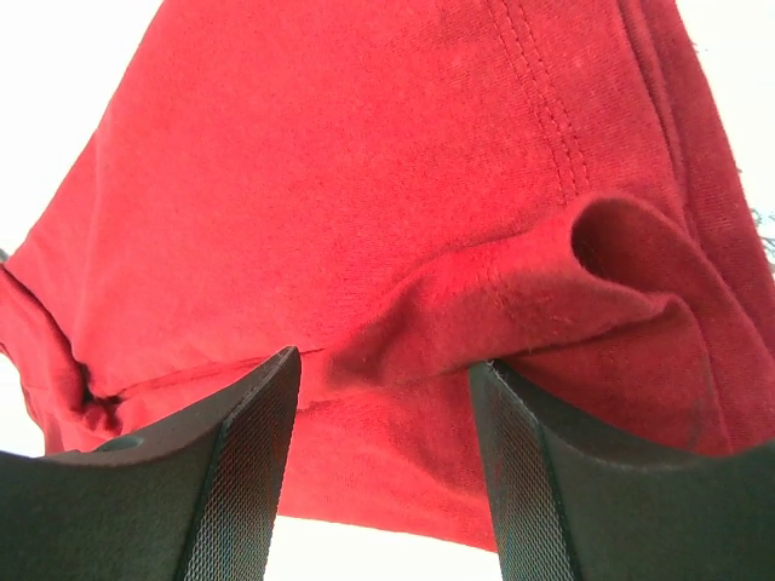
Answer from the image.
**Question:** how much distance between gripper fingers and the red cloth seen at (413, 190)
In inches, please. Round it. Leave out the unit.
**Answer:** 2

